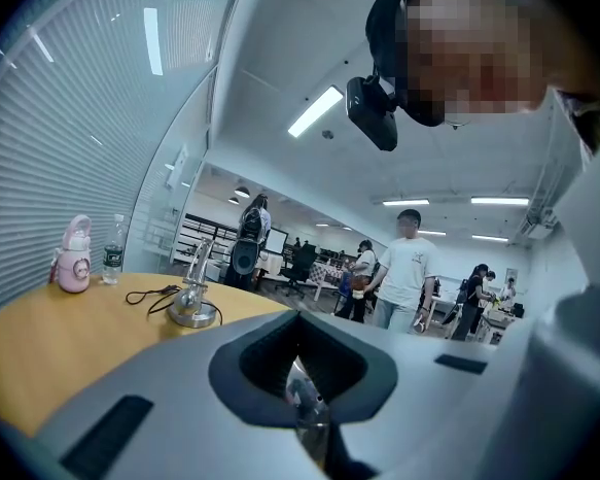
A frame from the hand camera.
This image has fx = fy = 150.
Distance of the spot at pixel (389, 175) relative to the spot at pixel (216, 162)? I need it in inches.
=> I get 171.2in.
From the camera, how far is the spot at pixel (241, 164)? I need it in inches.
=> Around 121.4in.
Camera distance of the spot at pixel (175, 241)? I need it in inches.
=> The spot at pixel (175, 241) sits about 98.4in away.
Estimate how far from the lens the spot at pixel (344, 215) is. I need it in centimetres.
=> 485.7cm from the camera.
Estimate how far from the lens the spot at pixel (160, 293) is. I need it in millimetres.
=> Estimated at 417mm.
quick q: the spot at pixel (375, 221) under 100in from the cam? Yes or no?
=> no
